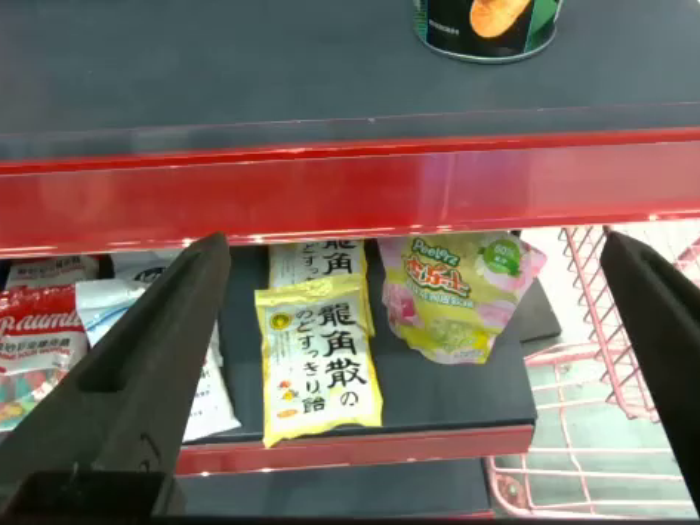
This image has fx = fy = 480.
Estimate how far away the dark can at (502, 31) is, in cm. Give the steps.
Real size ≈ 5.7 cm
Edges: (416, 31), (554, 31)
Size in the image = 554 - 416 = 138 px
Distance = focal length × real size / size in the image = 480 × 5.7 / 138 = 19.8 cm
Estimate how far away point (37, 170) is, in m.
0.176
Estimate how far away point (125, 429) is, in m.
0.072
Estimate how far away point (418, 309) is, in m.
0.514
